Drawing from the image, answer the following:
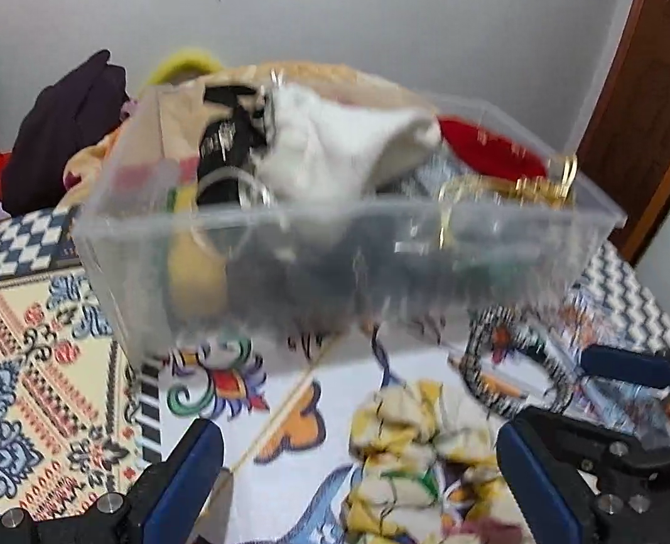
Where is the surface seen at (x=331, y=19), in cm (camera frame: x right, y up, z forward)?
(-3.0, 101.2, 129.7)

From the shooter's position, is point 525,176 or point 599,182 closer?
point 525,176

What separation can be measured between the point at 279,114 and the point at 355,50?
1.518 metres

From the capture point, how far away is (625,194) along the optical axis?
1658 millimetres

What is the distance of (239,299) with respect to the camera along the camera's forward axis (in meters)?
0.148

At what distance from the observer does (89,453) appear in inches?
4.74

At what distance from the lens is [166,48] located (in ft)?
3.896

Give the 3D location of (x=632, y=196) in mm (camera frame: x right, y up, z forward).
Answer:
(1586, 470, 1615)

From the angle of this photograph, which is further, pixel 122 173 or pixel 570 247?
pixel 570 247

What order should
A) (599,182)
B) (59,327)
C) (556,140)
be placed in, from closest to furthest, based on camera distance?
1. (59,327)
2. (599,182)
3. (556,140)

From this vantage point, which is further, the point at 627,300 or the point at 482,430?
the point at 627,300

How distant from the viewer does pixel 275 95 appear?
17.5cm

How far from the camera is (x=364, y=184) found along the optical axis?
157 millimetres

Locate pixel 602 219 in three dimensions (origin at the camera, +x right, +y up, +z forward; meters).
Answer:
(0.137, 0.031, 0.164)

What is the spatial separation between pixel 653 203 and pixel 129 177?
58.28 inches

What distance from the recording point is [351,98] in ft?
0.825

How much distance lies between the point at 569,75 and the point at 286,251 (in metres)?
2.325

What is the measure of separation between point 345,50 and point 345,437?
1602mm

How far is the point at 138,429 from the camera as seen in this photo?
0.435 feet

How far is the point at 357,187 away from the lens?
6.05 inches

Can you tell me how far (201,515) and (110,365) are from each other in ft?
0.269

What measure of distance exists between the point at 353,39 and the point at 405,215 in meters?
1.556

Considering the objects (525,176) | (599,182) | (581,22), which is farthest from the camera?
(599,182)
